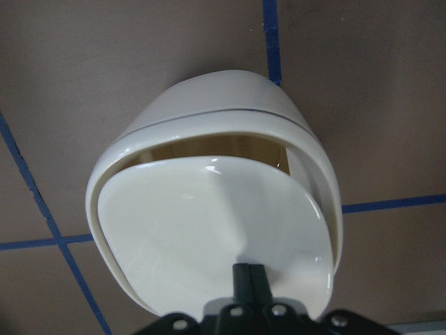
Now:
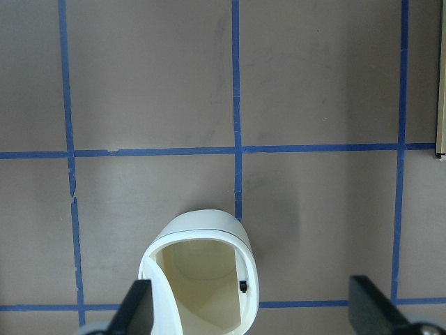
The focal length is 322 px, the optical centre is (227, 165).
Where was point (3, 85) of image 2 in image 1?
out of view
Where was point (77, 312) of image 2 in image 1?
[56, 246]
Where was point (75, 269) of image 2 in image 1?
[32, 193]
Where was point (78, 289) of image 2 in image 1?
[47, 219]
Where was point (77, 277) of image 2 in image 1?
[38, 204]
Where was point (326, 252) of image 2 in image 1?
[434, 123]
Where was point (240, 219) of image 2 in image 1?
[278, 82]
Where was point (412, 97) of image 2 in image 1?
out of view
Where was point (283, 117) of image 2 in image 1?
out of view
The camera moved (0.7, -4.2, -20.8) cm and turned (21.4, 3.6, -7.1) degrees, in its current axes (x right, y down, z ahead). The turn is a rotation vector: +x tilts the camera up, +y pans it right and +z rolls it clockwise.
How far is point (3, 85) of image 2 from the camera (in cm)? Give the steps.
Match in image 1: out of view, so can't triangulate
Depth by eye ≈ 45.3 cm
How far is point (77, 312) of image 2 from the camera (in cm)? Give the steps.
Match in image 1: (56, 246)
Lens distortion: small
Without the rotation = (56, 246) rotated by (-21.4, -3.6, 7.1) degrees = (-24, 371)
Shift in x = -24 - 77 = -101 px
Pixels from centre = -24 - 227 = -251 px
Depth = (focal length · move right - pixels from centre · move ahead) / shift = (322 · 0.7 - (-251) · (-20.8)) / (-101) = (225.4 - 5220.8) / (-101) = -4995.4 / (-101) = 49.5 cm
